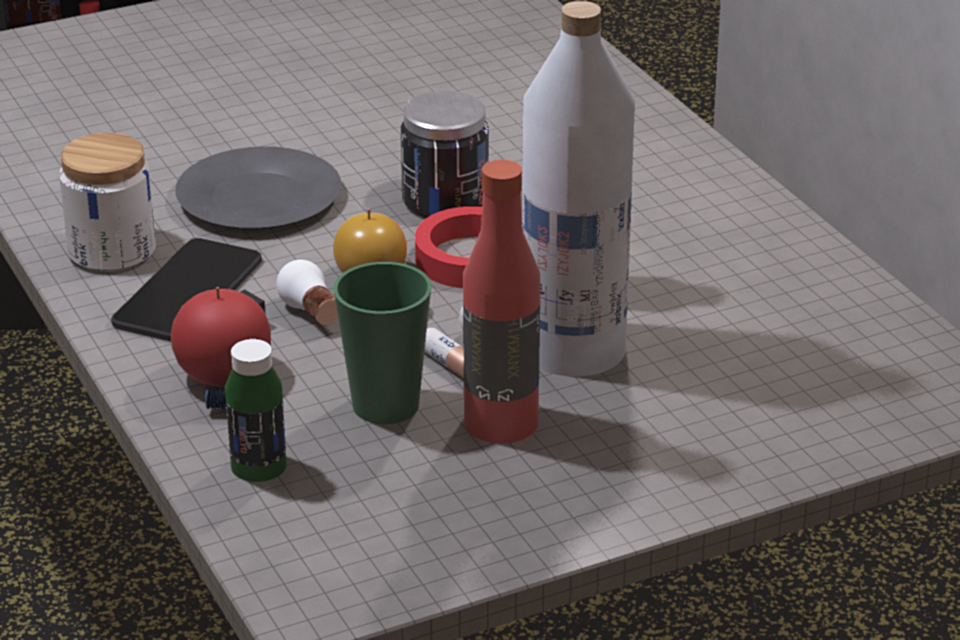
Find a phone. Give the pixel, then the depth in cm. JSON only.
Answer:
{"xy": [183, 283], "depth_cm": 206.0}

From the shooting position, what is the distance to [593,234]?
6.165 ft

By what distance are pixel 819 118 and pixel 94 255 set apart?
1.453 metres

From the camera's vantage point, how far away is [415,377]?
188.0 centimetres

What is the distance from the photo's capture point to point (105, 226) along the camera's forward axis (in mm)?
2060

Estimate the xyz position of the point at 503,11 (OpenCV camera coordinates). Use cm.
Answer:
(2.5, -33.2, 254.5)

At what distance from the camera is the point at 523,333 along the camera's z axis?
1.821m

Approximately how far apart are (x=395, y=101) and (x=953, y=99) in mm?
903

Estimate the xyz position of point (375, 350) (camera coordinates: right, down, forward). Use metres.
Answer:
(-0.082, 0.024, 1.846)

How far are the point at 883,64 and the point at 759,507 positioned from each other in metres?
1.408

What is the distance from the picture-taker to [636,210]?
2182 millimetres

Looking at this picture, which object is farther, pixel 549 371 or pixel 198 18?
pixel 198 18

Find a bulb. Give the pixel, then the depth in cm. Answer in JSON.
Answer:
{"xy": [307, 291], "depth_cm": 200.5}

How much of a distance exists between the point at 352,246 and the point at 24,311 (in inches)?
54.07

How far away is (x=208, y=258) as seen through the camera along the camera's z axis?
209.5cm

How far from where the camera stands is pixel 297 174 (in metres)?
2.227

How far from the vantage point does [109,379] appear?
6.393 ft

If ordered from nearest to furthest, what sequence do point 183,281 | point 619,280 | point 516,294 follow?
point 516,294 → point 619,280 → point 183,281

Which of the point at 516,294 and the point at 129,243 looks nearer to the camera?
the point at 516,294
